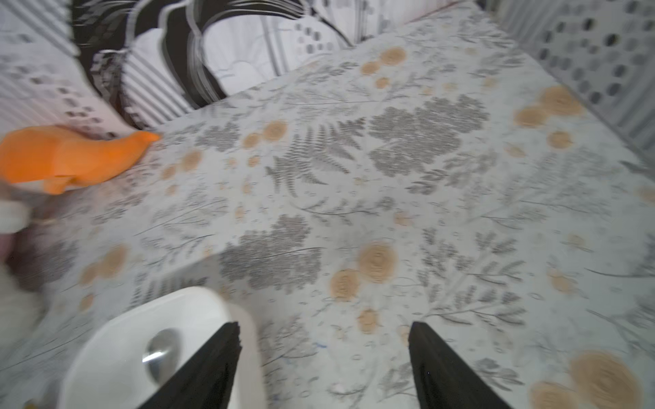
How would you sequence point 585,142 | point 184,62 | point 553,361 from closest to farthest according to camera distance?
point 553,361, point 585,142, point 184,62

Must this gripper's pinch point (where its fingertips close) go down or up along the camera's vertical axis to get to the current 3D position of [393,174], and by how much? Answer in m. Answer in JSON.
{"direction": "up", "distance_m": 0.084}

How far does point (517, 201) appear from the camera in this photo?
231 mm

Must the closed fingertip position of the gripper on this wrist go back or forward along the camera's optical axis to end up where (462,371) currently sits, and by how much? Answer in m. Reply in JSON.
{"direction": "back", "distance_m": 0.027}

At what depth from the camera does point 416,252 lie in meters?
0.23

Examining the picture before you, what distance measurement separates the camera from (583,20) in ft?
0.93

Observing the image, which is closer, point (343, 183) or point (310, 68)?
point (343, 183)

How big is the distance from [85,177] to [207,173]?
0.20m

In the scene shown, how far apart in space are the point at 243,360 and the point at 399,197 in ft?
0.70

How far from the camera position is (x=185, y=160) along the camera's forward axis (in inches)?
14.61

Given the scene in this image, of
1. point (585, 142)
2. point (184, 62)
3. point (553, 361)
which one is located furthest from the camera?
point (184, 62)

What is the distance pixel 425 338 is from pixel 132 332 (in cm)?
28.0

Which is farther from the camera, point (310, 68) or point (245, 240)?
point (310, 68)

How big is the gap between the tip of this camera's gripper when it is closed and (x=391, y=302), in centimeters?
14.6

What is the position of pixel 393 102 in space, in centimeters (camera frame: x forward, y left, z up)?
(31.9, -9.6, 13.2)

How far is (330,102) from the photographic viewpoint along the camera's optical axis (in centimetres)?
34.7

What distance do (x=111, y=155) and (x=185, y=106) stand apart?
0.14 meters

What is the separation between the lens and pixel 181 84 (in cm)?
38.9

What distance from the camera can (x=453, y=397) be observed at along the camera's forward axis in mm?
66

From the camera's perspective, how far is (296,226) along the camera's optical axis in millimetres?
278

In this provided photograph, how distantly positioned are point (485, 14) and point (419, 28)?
0.312 ft

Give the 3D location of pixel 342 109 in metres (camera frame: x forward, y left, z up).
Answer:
(0.335, -0.027, 0.130)

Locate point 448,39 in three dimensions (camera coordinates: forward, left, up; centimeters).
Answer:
(34.3, -18.5, 23.1)

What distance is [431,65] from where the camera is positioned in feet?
1.08

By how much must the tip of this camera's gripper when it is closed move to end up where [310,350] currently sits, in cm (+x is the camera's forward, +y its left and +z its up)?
(12.6, 1.4, -8.1)

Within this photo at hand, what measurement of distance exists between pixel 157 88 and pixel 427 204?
0.46 metres
